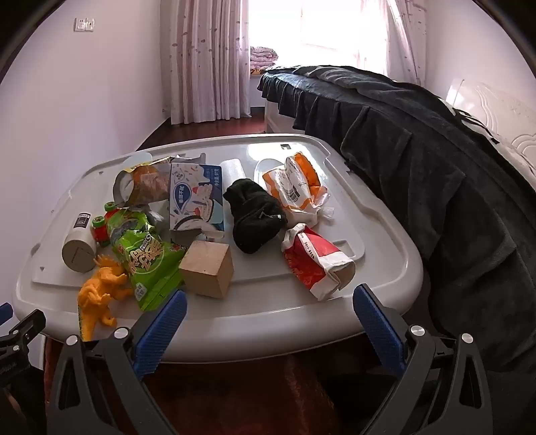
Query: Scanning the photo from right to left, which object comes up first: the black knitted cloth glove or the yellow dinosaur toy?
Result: The black knitted cloth glove.
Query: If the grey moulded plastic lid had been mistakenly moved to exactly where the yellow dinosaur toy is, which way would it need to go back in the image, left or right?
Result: Right.
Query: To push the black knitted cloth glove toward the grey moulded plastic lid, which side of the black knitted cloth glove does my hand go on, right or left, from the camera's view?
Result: Left.
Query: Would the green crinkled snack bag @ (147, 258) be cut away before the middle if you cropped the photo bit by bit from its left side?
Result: Yes.
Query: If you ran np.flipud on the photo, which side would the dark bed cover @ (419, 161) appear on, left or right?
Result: Right.
